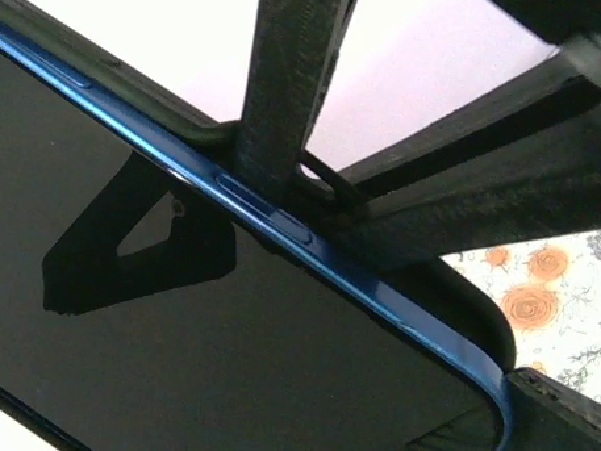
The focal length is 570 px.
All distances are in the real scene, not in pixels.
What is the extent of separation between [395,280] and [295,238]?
0.056 feet

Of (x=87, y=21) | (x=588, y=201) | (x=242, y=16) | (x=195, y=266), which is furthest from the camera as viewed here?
(x=242, y=16)

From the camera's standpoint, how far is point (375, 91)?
1.702ft

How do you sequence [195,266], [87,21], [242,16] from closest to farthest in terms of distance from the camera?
1. [195,266]
2. [87,21]
3. [242,16]

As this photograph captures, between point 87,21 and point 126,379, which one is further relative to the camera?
point 87,21

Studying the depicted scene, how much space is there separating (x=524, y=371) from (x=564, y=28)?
0.186 feet

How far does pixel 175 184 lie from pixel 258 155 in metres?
0.013

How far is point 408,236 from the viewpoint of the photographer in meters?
0.082

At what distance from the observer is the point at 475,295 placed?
0.096 meters

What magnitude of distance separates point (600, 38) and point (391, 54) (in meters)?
0.479

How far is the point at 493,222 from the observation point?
7.5cm

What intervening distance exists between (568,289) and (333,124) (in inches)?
8.66

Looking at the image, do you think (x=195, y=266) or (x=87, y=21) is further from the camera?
(x=87, y=21)

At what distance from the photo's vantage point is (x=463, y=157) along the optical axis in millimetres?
91

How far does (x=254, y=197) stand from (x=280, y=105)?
0.016 meters

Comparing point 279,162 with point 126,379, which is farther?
point 126,379

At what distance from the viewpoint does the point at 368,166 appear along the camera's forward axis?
100 millimetres

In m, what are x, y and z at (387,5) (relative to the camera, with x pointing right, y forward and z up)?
(0.072, 0.491, 0.187)

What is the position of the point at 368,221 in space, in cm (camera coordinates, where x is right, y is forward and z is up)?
(0.9, 8.5, 0.1)

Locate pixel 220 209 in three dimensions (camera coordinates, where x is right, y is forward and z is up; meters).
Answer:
(-0.012, 0.083, 0.002)

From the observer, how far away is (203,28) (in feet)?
1.325

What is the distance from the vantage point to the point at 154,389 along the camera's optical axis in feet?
0.346

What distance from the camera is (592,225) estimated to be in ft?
0.232
